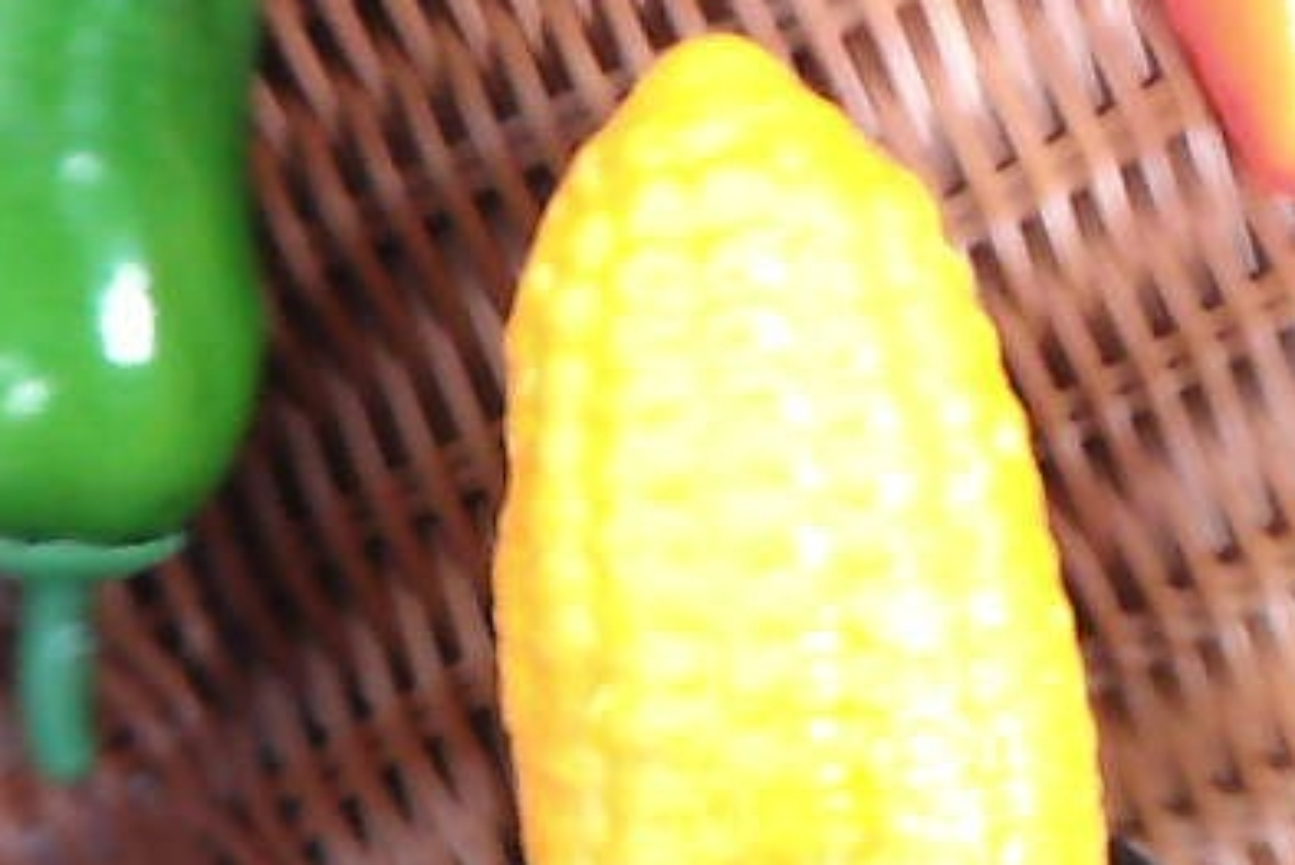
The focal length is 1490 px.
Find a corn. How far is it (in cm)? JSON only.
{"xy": [793, 698], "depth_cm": 9.3}
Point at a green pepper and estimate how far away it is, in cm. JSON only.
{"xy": [47, 310], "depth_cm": 12.0}
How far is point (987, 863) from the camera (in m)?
0.094
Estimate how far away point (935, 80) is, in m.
0.148
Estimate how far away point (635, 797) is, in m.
0.095
